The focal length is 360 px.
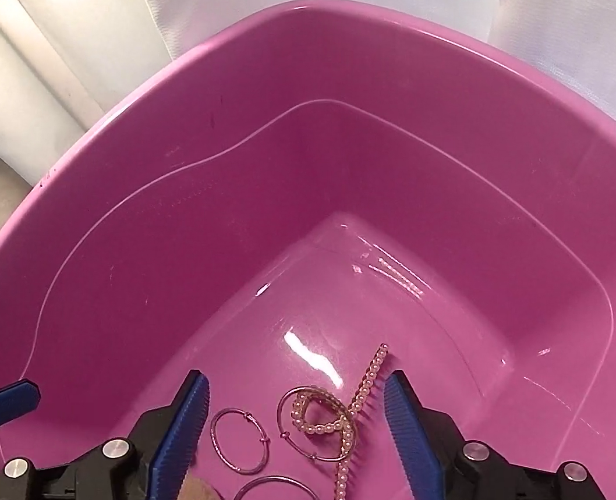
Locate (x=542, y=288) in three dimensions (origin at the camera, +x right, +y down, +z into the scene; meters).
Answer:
(0.131, 0.017, 0.169)

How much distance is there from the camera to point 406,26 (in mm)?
135

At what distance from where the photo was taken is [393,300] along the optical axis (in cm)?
27.0

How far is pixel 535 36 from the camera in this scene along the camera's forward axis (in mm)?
104

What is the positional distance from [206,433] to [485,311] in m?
0.232

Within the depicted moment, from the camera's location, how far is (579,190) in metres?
0.118

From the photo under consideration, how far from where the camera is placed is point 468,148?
159 mm

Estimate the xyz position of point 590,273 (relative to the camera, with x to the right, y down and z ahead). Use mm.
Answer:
(135, 6, 132)

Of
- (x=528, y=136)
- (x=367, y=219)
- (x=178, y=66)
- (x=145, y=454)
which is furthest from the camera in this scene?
(x=367, y=219)

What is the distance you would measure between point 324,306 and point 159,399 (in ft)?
0.524

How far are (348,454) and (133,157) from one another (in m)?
0.213

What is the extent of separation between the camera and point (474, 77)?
0.422 ft

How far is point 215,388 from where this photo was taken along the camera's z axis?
26.1 centimetres

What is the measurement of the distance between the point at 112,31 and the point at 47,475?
1.357 feet

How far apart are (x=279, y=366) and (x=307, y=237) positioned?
110 mm

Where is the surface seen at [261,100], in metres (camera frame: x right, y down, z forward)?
(-0.026, -0.088, 0.196)

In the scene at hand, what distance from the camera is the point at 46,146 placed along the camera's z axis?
32.6cm

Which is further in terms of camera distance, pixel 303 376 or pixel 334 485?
pixel 303 376

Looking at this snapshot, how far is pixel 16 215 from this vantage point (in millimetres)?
134

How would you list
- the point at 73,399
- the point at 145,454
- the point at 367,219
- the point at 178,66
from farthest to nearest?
1. the point at 367,219
2. the point at 73,399
3. the point at 178,66
4. the point at 145,454

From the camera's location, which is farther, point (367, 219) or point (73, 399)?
point (367, 219)

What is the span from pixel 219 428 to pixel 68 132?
38.8 centimetres

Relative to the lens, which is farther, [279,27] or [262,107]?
[262,107]
